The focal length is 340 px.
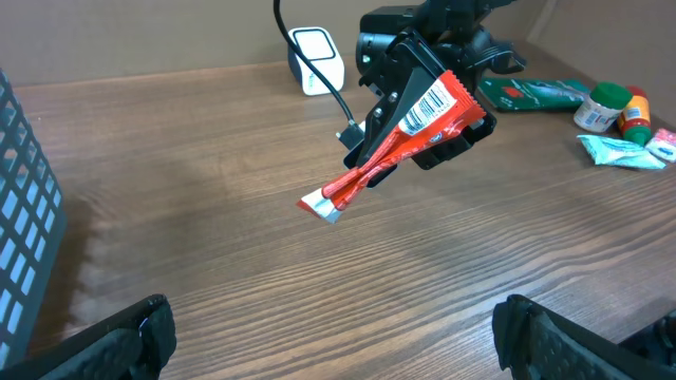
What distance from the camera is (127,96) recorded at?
24.00 inches

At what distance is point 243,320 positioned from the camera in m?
0.365

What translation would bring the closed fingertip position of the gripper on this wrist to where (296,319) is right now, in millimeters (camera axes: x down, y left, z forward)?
(106, 45, 277)

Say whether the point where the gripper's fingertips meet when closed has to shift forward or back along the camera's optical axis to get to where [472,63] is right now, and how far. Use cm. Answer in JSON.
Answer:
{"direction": "forward", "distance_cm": 18.6}

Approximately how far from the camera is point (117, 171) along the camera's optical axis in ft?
1.604

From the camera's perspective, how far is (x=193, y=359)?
0.334 m

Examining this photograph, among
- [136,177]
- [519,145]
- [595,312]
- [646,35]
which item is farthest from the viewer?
[646,35]

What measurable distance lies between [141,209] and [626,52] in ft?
3.520

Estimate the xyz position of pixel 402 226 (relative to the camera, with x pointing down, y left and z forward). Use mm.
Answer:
(49, -90, 478)

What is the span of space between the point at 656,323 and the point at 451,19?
42.4 centimetres

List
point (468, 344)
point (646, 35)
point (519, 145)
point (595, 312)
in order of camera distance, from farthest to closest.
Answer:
1. point (646, 35)
2. point (519, 145)
3. point (595, 312)
4. point (468, 344)

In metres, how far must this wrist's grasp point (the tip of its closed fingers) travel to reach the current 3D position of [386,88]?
0.213

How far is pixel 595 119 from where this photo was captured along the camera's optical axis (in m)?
0.688

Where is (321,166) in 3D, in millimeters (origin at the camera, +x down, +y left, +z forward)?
(-39, 27, 543)

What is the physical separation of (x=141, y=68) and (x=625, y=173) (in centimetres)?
93.2

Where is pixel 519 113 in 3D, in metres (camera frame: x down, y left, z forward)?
(-0.164, -0.382, 0.721)

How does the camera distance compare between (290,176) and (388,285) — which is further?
(290,176)

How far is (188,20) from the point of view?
0.633 metres

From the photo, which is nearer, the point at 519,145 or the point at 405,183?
the point at 405,183

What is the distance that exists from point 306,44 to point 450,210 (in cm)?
41.4

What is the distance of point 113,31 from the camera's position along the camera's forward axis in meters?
0.598

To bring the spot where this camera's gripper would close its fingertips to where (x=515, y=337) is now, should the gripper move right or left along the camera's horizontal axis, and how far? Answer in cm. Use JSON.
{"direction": "right", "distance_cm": 4.7}

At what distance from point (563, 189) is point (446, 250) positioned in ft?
0.891

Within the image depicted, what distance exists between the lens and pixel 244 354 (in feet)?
1.124

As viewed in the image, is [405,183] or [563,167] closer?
[405,183]

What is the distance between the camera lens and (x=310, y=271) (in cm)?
41.3

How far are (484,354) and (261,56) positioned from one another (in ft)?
2.225
